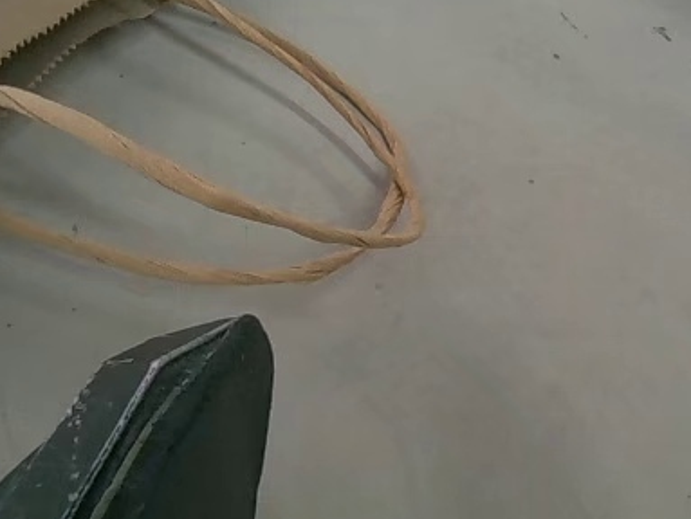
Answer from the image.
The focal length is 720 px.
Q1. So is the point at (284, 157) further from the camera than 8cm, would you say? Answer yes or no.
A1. Yes.

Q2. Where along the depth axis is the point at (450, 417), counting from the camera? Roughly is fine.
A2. About 14cm.

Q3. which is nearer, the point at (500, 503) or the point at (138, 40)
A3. The point at (500, 503).

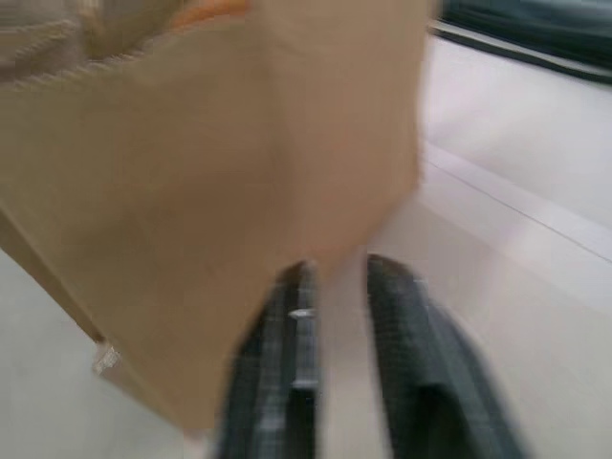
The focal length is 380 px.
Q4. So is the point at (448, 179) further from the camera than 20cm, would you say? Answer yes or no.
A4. Yes.

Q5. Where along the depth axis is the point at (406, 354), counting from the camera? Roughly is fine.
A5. About 6cm.

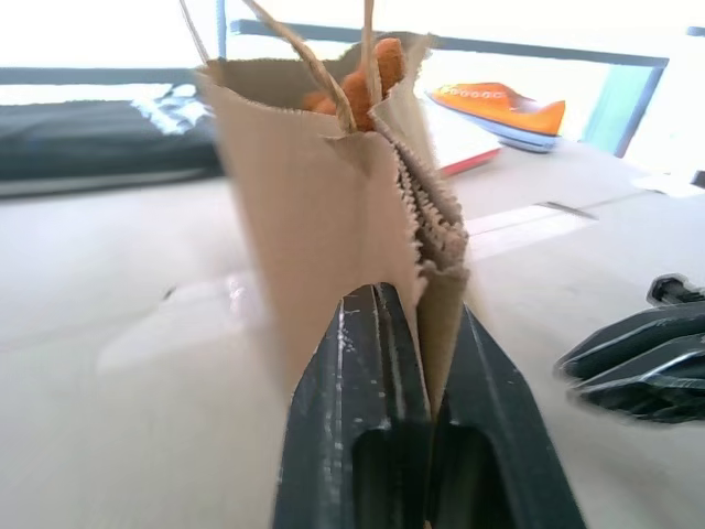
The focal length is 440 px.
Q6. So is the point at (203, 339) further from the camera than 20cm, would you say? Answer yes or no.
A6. Yes.

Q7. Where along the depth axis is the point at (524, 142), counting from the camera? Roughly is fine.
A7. About 66cm.

